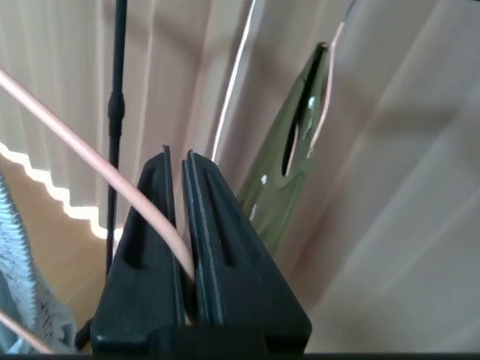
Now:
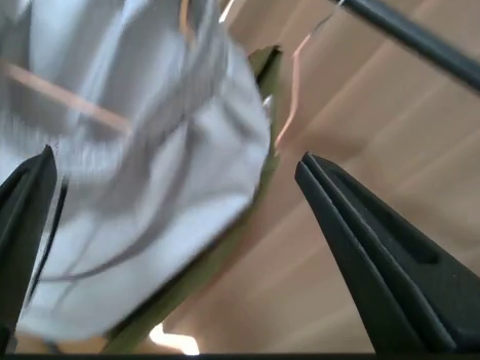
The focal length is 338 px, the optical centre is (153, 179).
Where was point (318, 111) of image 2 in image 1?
[383, 91]
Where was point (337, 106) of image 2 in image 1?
[405, 80]
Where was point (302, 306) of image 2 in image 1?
[435, 309]
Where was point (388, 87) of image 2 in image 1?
[464, 41]
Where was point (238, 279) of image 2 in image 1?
[346, 290]
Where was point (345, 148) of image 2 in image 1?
[430, 122]
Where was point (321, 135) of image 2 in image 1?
[395, 116]
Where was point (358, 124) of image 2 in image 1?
[438, 92]
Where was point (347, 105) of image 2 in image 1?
[416, 75]
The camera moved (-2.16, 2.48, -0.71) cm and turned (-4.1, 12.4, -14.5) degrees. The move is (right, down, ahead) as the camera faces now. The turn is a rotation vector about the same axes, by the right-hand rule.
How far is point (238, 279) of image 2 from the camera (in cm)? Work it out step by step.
Match in image 1: (346, 290)
Lens distortion: small
Corrected for the turn = (346, 290) rotated by (4.1, -12.4, 14.5) degrees = (230, 287)
Parallax in x = 230 − 238 = -8 px, too small to triangulate
Depth by eye ≈ 92.8 cm
